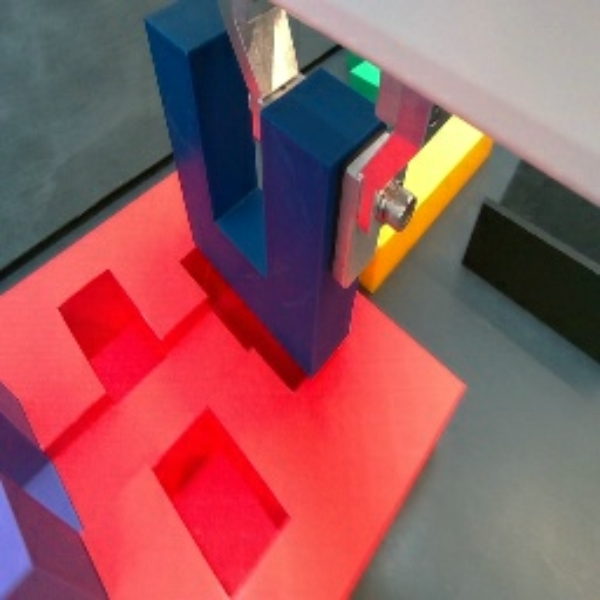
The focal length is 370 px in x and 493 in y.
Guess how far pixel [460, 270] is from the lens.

roughly 30.0 cm

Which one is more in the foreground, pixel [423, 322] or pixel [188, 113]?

pixel [188, 113]

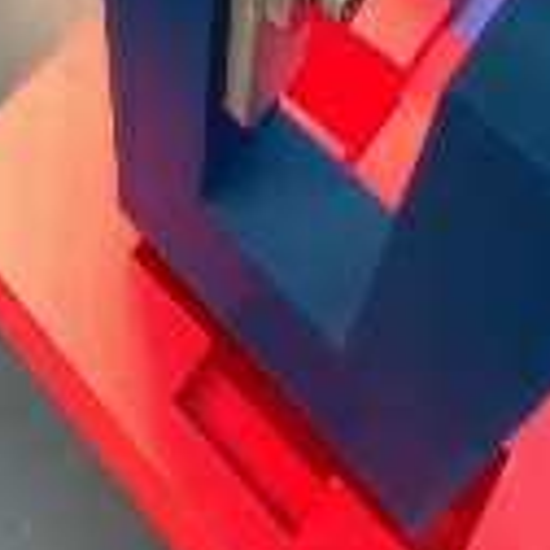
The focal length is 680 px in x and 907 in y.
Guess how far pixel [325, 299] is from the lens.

roughly 16.3 cm

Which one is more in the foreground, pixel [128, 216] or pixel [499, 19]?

pixel [499, 19]

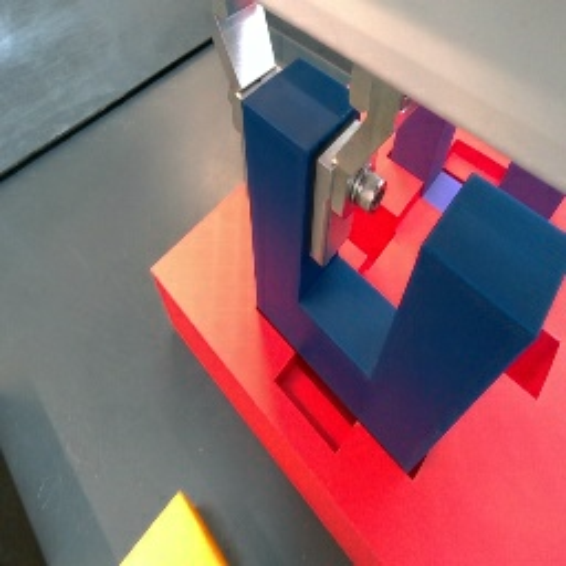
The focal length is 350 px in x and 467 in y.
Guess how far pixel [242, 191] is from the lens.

roughly 24.1 cm

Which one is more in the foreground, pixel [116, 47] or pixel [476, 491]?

pixel [476, 491]

